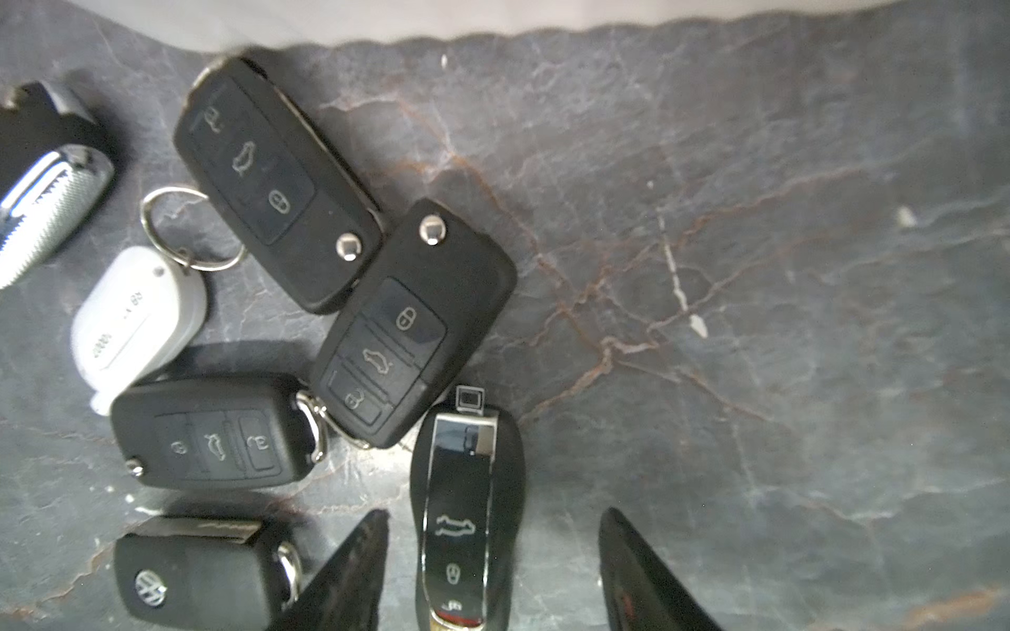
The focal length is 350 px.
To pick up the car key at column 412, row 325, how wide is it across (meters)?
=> approx. 0.033 metres
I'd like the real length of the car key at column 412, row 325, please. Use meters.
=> approx. 0.063 metres
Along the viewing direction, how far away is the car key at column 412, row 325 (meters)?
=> approx. 0.088 metres
